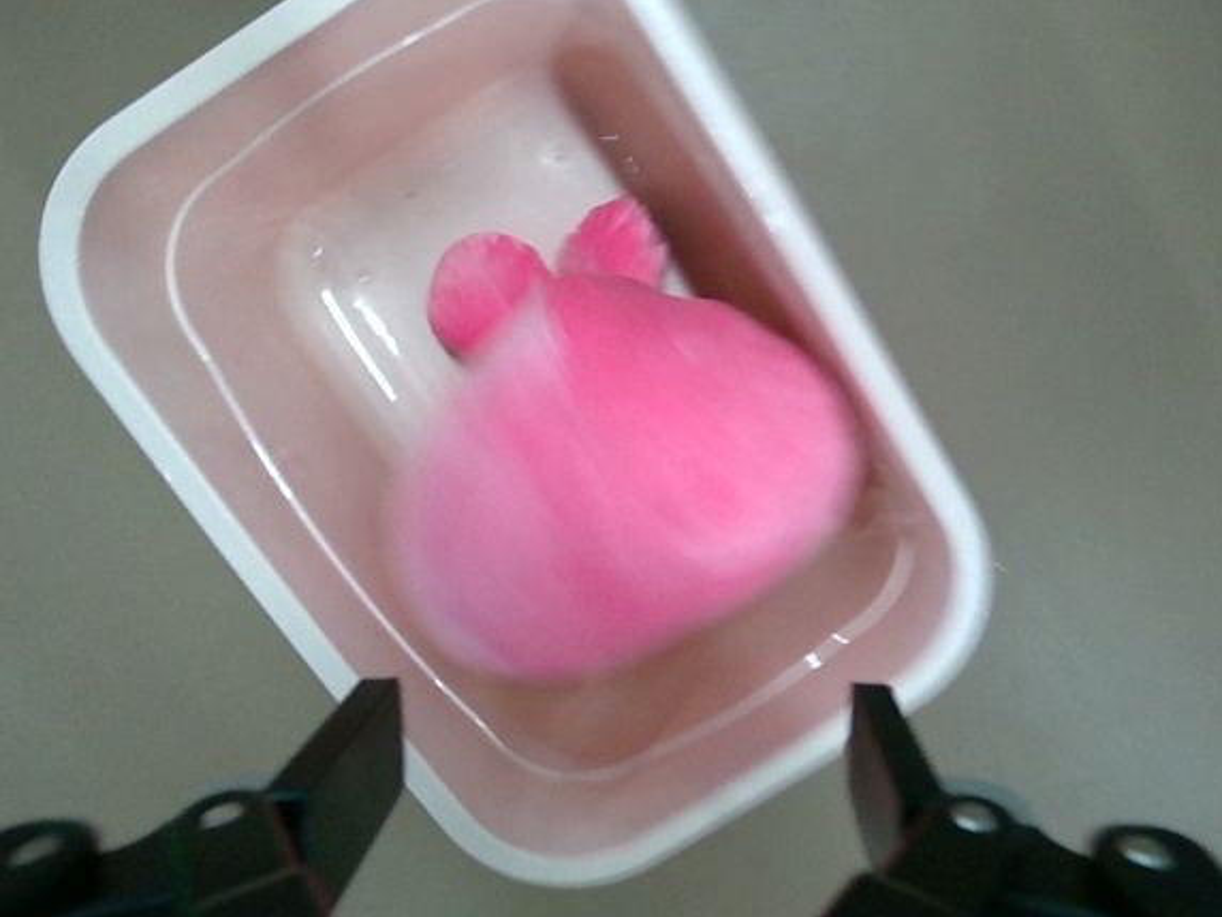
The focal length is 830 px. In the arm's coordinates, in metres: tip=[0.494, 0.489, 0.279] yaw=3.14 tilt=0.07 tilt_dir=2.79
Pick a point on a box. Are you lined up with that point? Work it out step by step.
Box: pixel (129, 172)
Where the gripper would land: (632, 537)
Error right in the image ≈ -0.176 m
Error up in the image ≈ 0.128 m
Image right, in the arm's axes = (cos(yaw), sin(yaw)) = (cos(3.14), sin(3.14)) = (-1.000, 0.002)
Image up, in the arm's axes = (-sin(yaw), cos(yaw)) = (-0.002, -1.000)
Move = error right × image right + error up × image up = -0.176 × (-1.000, 0.002) + 0.128 × (-0.002, -1.000) = (0.176, -0.128) m
Goal = tip + move = (0.494, 0.489) + (0.176, -0.128) = (0.670, 0.361) m
Length of the move = √(0.176² + (-0.128)²) = 0.218 m
Lined up (within 0.02 m)? 0.218 ≥ 0.02, so no
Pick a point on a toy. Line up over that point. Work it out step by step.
Toy: pixel (631, 503)
Where the gripper would land: (632, 537)
Error right in the image ≈ -0.001 m
Error up in the image ≈ 0.012 m
Image right, in the arm's axes = (cos(yaw), sin(yaw)) = (cos(3.14), sin(3.14)) = (-1.000, 0.002)
Image up, in the arm's axes = (-sin(yaw), cos(yaw)) = (-0.002, -1.000)
Move = error right × image right + error up × image up = -0.001 × (-1.000, 0.002) + 0.012 × (-0.002, -1.000) = (0.001, -0.012) m
Goal = tip + move = (0.494, 0.489) + (0.001, -0.012) = (0.495, 0.477) m
Length of the move = √(0.001² + (-0.012)²) = 0.012 m
Already lined up (within 0.02 m)? 0.012 < 0.02, so yes
